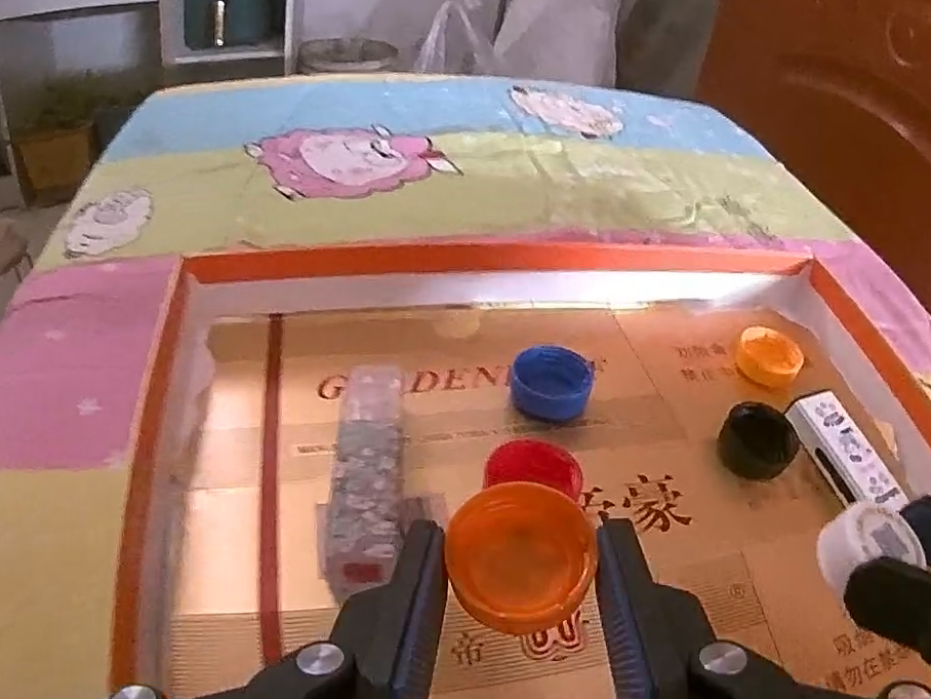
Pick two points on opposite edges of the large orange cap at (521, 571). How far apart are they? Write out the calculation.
Actual size: about 3.2 cm
Endpoints: (521, 481), (521, 636)
Apparent size = 636 - 481 = 155 px
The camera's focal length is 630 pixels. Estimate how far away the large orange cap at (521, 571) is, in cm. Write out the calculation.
Distance = focal length * actual size / apparent size = 630 * 3.2 / 155 = 13.0 cm
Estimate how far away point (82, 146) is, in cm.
129.0
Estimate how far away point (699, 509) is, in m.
0.207
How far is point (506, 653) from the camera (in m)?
0.163
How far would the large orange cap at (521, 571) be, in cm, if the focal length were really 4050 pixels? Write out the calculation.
Distance = focal length * actual size / apparent size = 4050 * 3.2 / 155 = 83.6 cm
